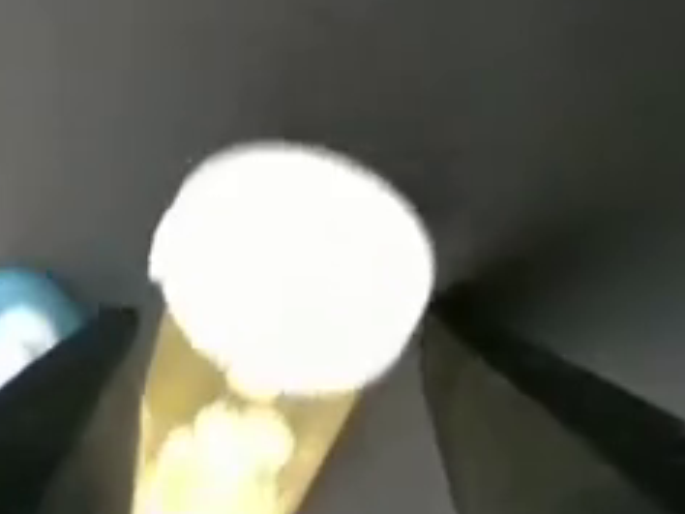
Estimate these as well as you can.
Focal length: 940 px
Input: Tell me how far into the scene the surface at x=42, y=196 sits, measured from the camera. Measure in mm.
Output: From where the picture was taken, the surface at x=42, y=196 is about 106mm away.
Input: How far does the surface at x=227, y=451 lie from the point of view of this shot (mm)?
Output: Looking through the camera, the surface at x=227, y=451 is about 95mm away.
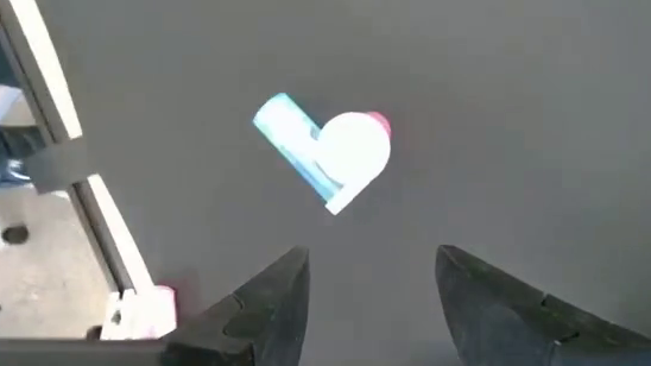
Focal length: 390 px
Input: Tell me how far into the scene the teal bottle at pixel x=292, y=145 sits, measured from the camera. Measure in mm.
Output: From where the picture was taken, the teal bottle at pixel x=292, y=145 is about 196mm away.
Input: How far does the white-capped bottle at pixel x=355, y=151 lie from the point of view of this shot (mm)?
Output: Looking through the camera, the white-capped bottle at pixel x=355, y=151 is about 143mm away.
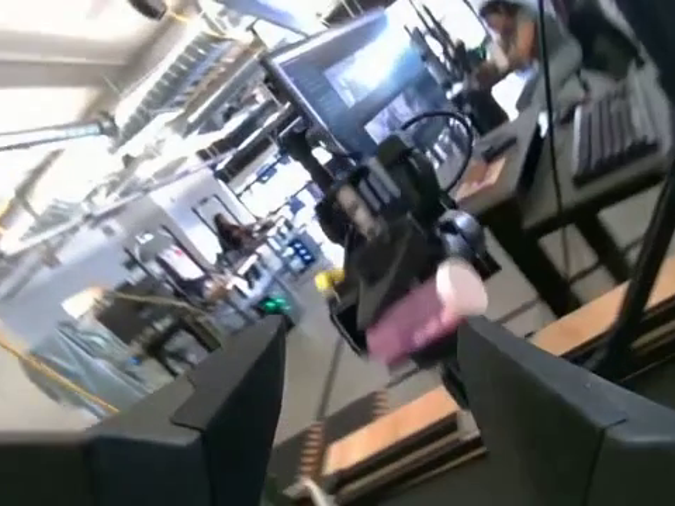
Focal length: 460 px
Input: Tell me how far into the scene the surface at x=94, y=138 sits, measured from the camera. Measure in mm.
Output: From where the picture was taken, the surface at x=94, y=138 is about 4427mm away.
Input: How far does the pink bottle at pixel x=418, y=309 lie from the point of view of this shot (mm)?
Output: Looking through the camera, the pink bottle at pixel x=418, y=309 is about 253mm away.
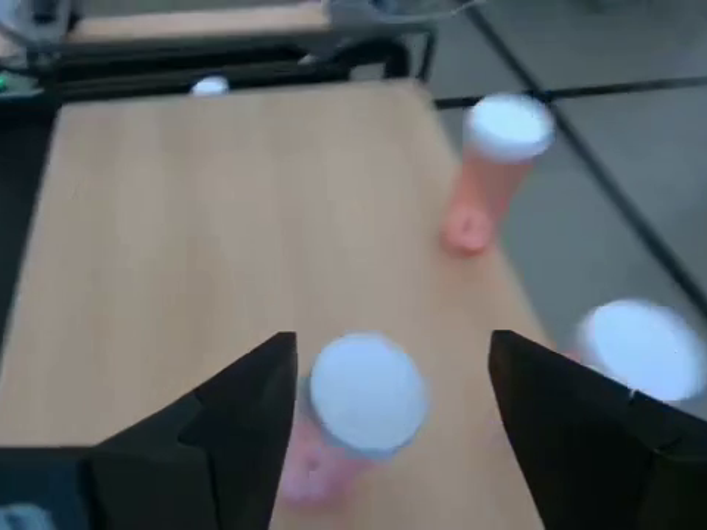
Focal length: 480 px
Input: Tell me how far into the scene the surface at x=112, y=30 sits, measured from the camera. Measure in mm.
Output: From where the picture was taken, the surface at x=112, y=30 is about 558mm away.
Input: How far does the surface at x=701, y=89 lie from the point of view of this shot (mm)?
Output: Looking through the camera, the surface at x=701, y=89 is about 2160mm away.
